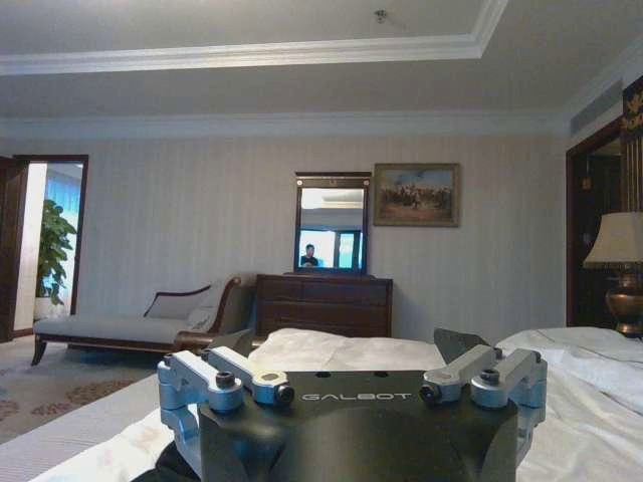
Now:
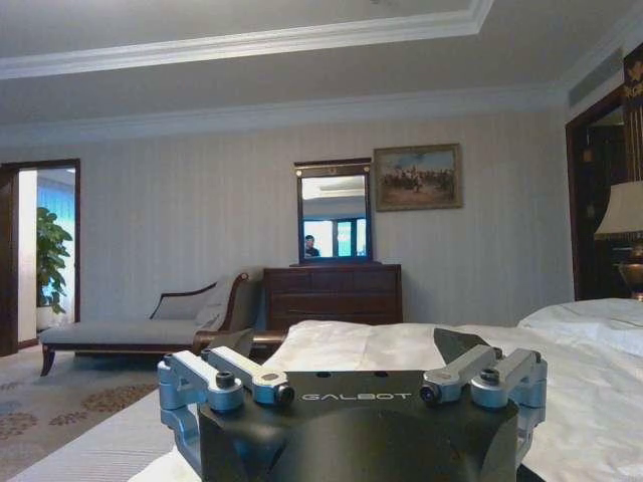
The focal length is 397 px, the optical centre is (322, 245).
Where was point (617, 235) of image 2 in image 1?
[604, 264]
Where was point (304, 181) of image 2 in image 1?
[305, 191]
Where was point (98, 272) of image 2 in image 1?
[97, 267]
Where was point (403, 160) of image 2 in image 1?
[403, 176]
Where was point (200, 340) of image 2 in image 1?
[181, 340]
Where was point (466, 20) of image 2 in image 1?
[469, 44]
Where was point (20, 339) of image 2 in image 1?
[16, 328]
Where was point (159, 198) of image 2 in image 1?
[161, 198]
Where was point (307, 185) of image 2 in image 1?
[307, 195]
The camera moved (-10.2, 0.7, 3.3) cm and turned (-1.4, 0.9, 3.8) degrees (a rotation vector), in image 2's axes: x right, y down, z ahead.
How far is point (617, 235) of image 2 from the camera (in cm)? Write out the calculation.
Same point in image 1: (604, 264)
Lens distortion: small
Corrected for the turn = (604, 264) rotated by (1.4, -0.9, -3.8) degrees = (595, 236)
Disparity in x = 595 - 617 = -22 px
Pixels from centre = 595 - 322 = 273 px
Depth = (focal length × move right - pixels from centre × move ahead) / disparity = (397 × (-10.2) - 273 × 3.3) / (-22) = (-4049.4 - 900.9) / (-22) = -4950.3 / (-22) = 225.0 cm
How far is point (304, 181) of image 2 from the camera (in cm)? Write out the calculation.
Same point in image 1: (305, 191)
Lens distortion: small
Corrected for the turn = (305, 191) rotated by (1.4, -0.9, -3.8) degrees = (295, 183)
Disparity in x = 295 - 304 = -9 px, too small to triangulate
Estimated depth ≈ 378.3 cm
